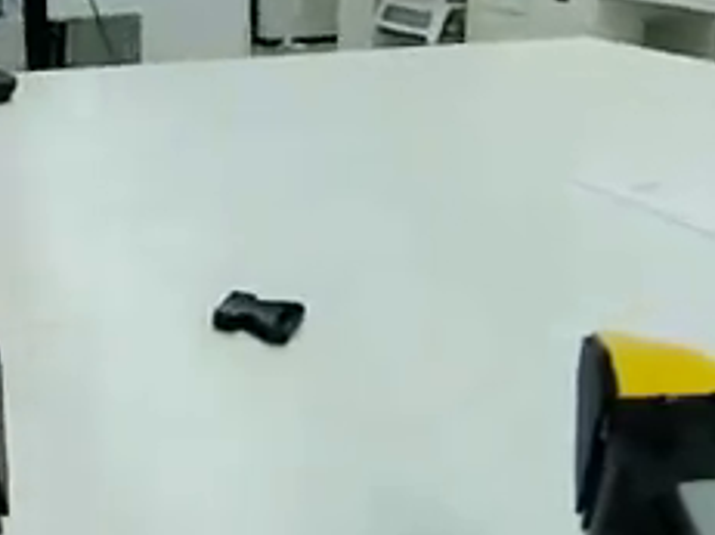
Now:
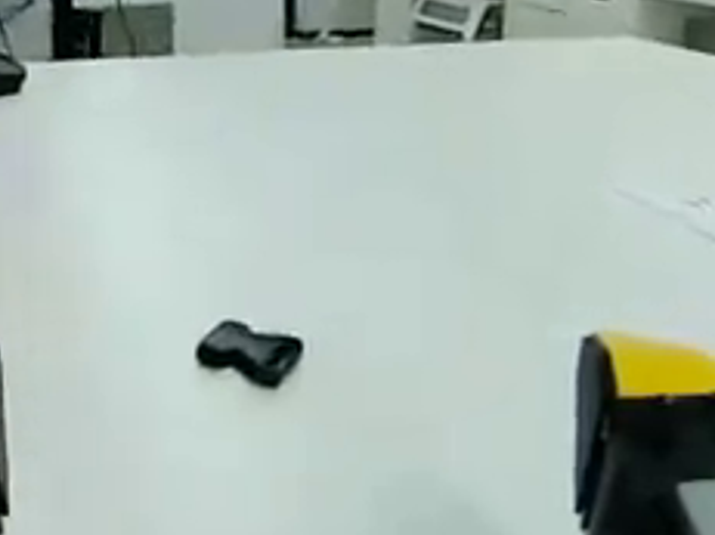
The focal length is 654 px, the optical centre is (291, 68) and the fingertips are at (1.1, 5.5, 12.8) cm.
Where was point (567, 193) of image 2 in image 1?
[531, 183]
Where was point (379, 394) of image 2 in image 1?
[365, 388]
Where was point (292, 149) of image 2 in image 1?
[272, 150]
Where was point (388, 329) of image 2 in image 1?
[369, 325]
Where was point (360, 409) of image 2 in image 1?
[350, 404]
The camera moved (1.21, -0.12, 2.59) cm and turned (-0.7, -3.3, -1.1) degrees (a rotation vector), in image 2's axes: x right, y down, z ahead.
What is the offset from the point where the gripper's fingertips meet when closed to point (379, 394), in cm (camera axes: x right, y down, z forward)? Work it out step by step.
Match in image 1: (365, 388)
Lens distortion: too large to triangulate
Depth: about 17.4 cm
Right of the camera: about 2.6 cm
Down from the camera: about 9.6 cm
Offset = (right, down, depth) - fingertips = (2.6, 9.6, 17.4) - (1.1, 5.5, 12.8) = (1.5, 4.1, 4.6) cm
Is that point where the fingertips would close? no
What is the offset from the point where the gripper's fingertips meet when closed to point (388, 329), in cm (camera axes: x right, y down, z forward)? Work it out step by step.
Match in image 1: (369, 325)
Lens distortion: too large to triangulate
Depth: about 20.7 cm
Right of the camera: about 3.3 cm
Down from the camera: about 8.8 cm
Offset = (right, down, depth) - fingertips = (3.3, 8.8, 20.7) - (1.1, 5.5, 12.8) = (2.2, 3.3, 7.9) cm
Is that point where the fingertips would close? no
